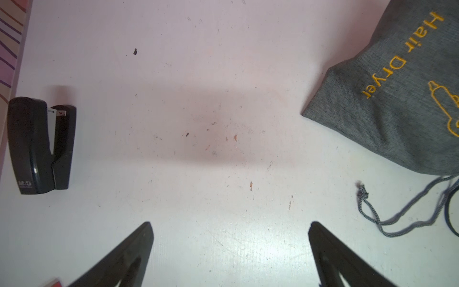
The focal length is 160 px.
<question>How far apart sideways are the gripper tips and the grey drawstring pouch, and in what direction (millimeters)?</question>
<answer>181 mm right</answer>
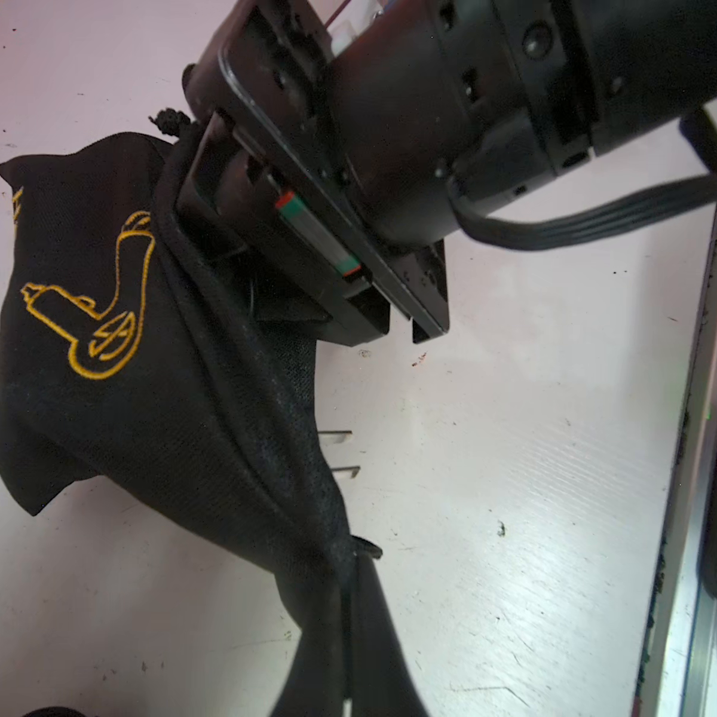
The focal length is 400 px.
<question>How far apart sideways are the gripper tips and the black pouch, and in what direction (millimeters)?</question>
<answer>71 mm left</answer>
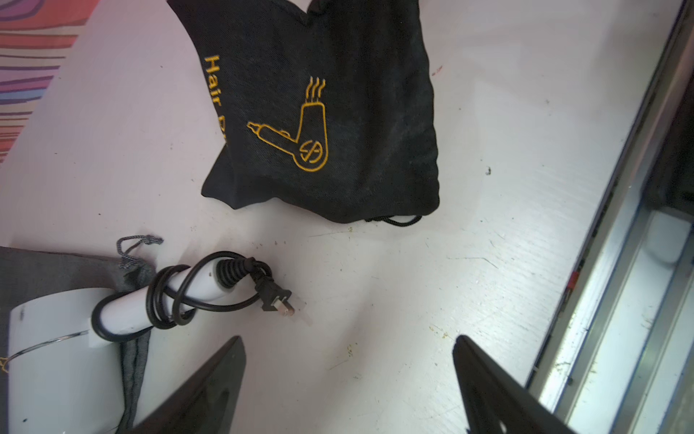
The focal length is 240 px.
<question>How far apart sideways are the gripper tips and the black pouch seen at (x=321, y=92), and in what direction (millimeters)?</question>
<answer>20 mm left</answer>
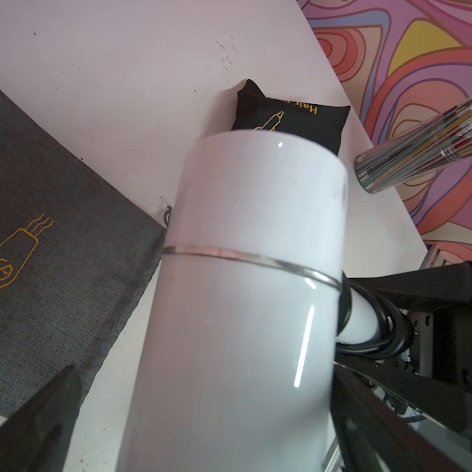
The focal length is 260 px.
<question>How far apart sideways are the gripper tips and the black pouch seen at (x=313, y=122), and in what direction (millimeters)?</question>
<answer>158 mm right</answer>
